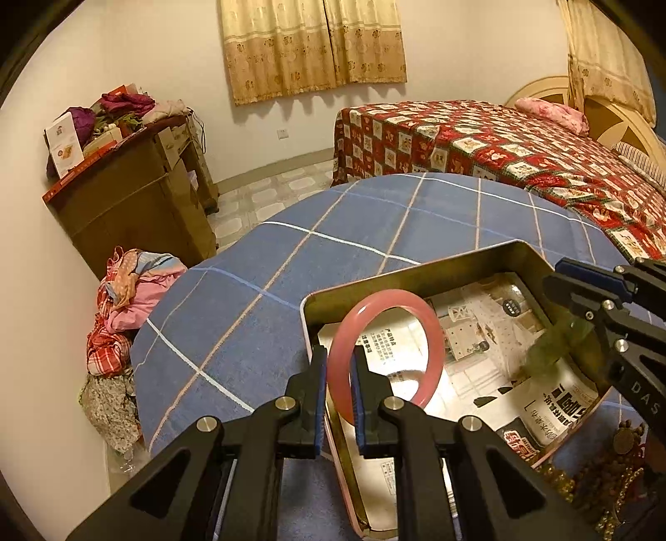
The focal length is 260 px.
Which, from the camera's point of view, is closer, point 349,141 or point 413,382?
point 413,382

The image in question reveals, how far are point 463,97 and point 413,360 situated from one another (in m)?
3.11

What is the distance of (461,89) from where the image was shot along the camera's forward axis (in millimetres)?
1900

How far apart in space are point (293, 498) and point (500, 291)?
0.23 metres

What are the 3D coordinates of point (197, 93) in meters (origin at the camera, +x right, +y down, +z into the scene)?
(-1.036, -1.453, 1.293)

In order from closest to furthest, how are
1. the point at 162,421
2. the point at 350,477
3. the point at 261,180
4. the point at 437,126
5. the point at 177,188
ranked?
1. the point at 350,477
2. the point at 162,421
3. the point at 437,126
4. the point at 177,188
5. the point at 261,180

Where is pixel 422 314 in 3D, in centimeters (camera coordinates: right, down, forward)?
(4.7, 1.5, 13.3)

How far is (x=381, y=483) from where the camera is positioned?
0.380 ft

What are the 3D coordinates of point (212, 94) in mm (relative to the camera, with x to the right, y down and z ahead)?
(-929, -1456, 1359)

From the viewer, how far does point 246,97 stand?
1440 mm

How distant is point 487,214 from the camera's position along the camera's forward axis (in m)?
0.28

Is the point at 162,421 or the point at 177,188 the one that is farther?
the point at 177,188

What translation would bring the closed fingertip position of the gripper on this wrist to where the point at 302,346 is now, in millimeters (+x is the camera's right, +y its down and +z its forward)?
(-25, 10, 59)

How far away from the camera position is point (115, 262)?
0.73 metres

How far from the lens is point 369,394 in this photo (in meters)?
0.08

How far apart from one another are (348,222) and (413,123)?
0.69 metres

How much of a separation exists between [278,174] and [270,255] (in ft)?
6.72

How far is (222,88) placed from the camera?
1.36 meters

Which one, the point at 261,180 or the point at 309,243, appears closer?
the point at 309,243

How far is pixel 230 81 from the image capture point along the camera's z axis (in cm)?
131.4

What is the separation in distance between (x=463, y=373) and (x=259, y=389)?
14.5 centimetres

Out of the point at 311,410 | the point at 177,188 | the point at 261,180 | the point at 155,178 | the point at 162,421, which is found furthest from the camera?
the point at 261,180

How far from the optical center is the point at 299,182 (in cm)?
186.8

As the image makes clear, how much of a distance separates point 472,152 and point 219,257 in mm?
616

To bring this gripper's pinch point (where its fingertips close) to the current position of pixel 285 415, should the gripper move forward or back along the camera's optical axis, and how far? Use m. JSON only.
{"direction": "back", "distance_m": 0.063}

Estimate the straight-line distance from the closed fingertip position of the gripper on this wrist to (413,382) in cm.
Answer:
6.9

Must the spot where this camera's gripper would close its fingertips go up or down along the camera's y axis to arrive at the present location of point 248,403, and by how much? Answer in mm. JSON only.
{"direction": "down", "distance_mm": 46}
